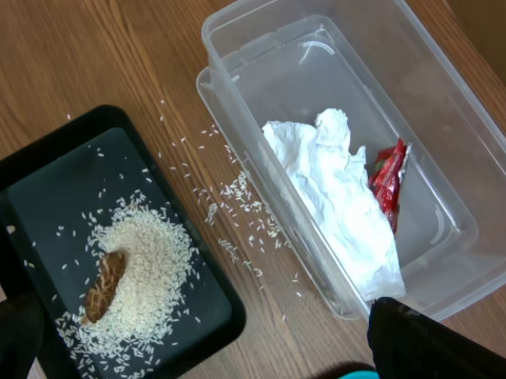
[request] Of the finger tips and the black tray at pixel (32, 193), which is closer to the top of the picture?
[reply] the black tray at pixel (32, 193)
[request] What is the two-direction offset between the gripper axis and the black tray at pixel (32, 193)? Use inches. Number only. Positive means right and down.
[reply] -7.6, 3.8
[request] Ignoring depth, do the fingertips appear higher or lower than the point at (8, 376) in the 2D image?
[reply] higher
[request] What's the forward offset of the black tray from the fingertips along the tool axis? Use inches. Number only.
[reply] 10.5
